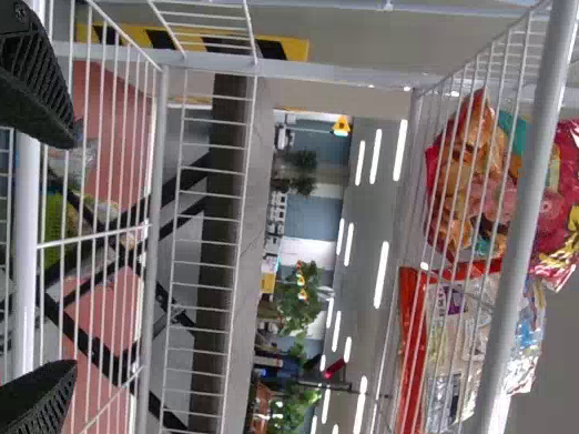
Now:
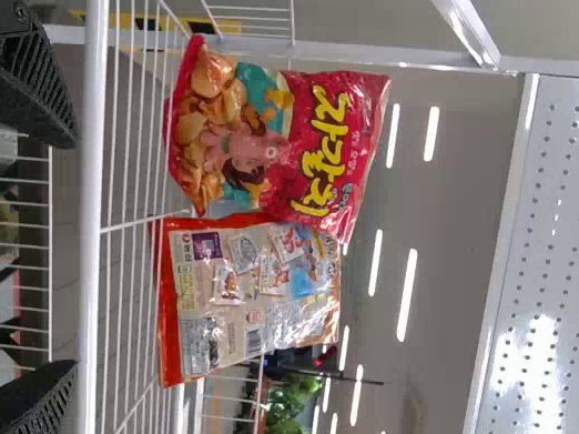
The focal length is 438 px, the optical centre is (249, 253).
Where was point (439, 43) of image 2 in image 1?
[433, 61]
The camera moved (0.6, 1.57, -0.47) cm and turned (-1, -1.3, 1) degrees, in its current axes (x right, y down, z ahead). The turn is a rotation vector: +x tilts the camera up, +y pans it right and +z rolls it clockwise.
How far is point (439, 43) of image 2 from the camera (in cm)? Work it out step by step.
In image 1: (433, 61)
Lens distortion: small
With the camera's turn undone = (433, 61) rotated by (1, 1.3, -1) degrees = (443, 47)
Disparity in x = 443 - 439 = 4 px, too small to triangulate
Estimated depth ~ 136.4 cm
